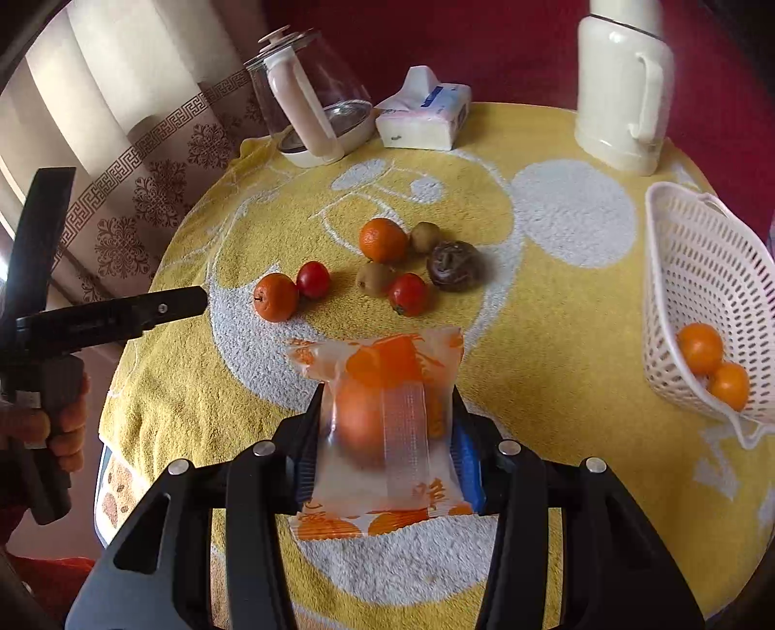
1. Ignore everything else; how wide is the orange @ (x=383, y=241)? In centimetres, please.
Approx. 3.7 cm
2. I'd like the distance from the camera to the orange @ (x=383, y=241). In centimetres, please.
Approx. 21.5 cm
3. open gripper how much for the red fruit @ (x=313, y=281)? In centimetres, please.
Approx. 2.7 cm
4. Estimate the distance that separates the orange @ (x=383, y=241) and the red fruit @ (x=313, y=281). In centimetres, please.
Approx. 6.3 cm
